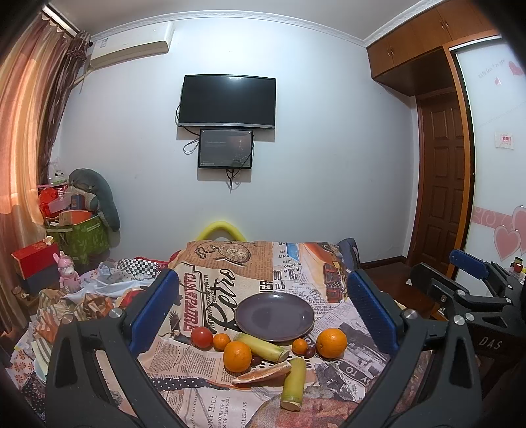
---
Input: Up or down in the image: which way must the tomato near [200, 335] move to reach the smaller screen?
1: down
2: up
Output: 2: up
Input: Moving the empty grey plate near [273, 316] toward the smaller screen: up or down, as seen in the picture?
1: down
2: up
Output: 2: up
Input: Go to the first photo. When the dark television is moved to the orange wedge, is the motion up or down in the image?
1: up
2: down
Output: 2: down
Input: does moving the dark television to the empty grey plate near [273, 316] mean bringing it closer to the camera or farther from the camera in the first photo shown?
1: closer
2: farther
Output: 1: closer
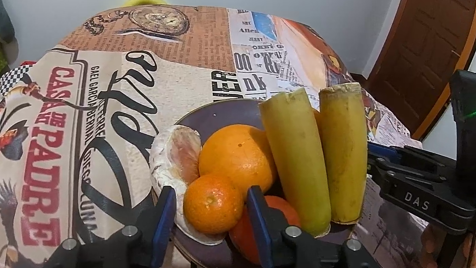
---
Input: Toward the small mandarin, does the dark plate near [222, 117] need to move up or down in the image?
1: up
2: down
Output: 2: down
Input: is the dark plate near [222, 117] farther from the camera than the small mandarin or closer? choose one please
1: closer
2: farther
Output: 2: farther
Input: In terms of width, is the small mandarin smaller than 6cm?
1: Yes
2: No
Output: 1: Yes
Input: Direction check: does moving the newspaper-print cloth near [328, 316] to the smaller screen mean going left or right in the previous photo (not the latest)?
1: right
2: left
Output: 2: left
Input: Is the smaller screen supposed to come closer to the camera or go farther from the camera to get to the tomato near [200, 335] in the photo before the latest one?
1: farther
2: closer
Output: 2: closer
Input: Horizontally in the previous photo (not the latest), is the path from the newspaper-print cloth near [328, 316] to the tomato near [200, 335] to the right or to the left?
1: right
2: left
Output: 2: left
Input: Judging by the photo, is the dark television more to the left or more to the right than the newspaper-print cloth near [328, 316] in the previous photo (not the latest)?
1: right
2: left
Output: 2: left
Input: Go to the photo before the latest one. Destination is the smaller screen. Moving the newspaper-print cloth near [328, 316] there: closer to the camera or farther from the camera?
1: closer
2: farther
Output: 2: farther
